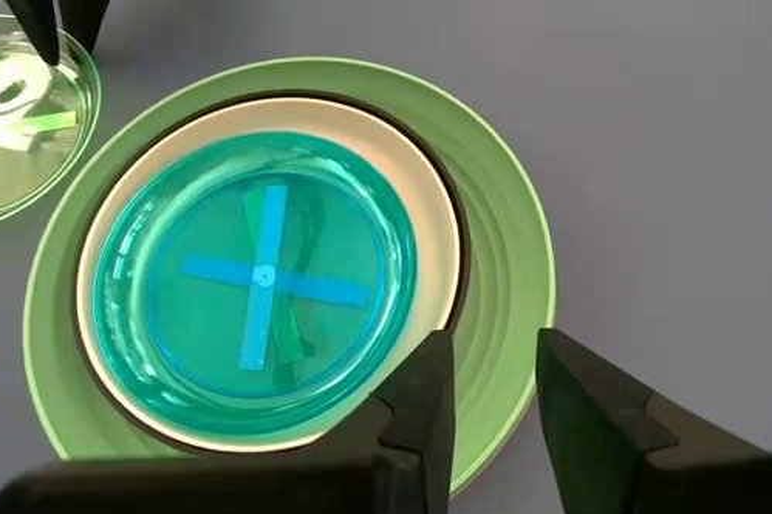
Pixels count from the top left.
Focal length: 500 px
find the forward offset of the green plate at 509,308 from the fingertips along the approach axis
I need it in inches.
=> Still 5.7 inches.
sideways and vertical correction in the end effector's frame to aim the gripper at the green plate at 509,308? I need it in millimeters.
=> Move 23 millimeters to the right and 52 millimeters down.
